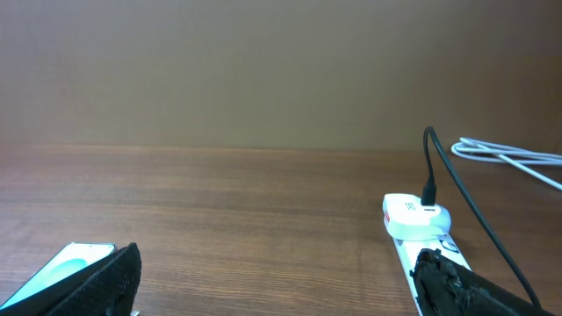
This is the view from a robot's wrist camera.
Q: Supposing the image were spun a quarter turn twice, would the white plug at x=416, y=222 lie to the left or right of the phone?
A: Left
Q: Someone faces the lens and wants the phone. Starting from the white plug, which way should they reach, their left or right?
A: Right
